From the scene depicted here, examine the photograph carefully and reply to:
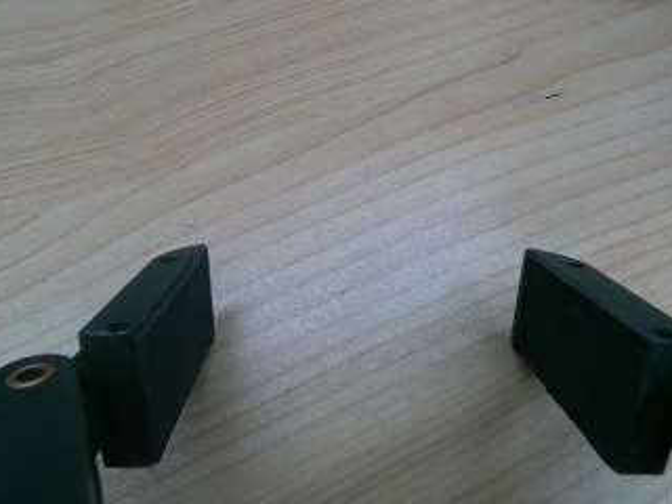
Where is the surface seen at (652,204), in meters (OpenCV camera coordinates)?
(0.087, -0.013, 0.128)

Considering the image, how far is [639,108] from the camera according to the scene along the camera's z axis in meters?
0.146

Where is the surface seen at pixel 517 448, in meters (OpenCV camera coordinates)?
(0.038, 0.041, 0.096)

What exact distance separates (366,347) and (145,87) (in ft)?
0.355

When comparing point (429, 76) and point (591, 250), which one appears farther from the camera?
point (429, 76)

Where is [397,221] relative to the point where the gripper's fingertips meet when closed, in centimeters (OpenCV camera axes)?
(1.1, -1.6, 0.9)

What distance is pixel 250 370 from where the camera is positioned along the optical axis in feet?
0.335

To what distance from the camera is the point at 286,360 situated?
0.103 meters

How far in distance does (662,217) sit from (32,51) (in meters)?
0.202

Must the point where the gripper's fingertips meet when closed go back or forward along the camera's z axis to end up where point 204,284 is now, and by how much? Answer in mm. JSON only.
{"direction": "back", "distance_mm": 26}

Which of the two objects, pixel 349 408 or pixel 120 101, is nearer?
pixel 349 408

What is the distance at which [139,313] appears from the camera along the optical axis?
0.214 ft

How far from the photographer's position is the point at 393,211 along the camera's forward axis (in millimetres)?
124

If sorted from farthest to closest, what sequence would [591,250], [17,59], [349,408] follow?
1. [17,59]
2. [591,250]
3. [349,408]

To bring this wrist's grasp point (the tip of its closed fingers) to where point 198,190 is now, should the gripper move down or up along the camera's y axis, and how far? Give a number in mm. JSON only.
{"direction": "up", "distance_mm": 25}

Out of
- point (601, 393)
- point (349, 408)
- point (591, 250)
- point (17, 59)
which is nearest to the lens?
point (601, 393)

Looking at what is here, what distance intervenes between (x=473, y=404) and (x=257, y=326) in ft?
0.169

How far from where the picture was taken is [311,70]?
150mm

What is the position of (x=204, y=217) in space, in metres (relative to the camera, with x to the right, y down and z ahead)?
(-0.035, -0.009, 0.121)

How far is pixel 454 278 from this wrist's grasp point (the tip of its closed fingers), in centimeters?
2.4

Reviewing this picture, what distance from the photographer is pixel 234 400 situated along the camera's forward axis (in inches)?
3.89

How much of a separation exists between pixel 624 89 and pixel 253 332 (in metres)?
0.141

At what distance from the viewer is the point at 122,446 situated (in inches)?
2.45

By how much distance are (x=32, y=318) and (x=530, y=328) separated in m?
0.113

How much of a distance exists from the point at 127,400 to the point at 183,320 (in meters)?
0.018

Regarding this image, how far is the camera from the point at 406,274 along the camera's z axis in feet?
0.377
